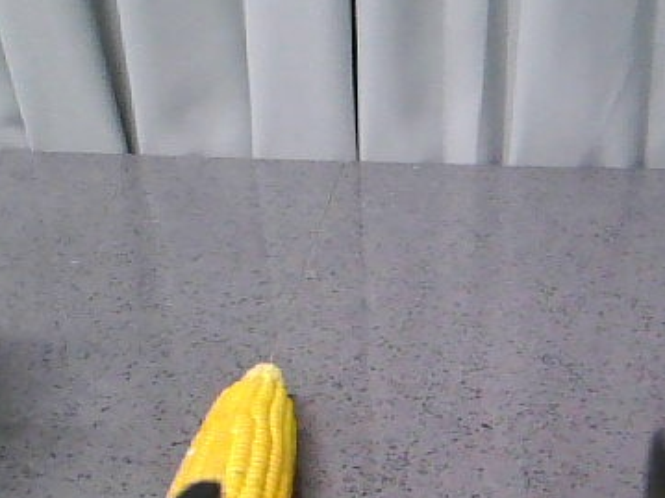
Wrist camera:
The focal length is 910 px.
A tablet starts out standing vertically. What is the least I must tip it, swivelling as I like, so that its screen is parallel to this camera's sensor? 27 deg
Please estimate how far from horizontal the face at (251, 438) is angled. 20 deg
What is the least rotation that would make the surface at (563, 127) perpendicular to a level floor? 1 deg
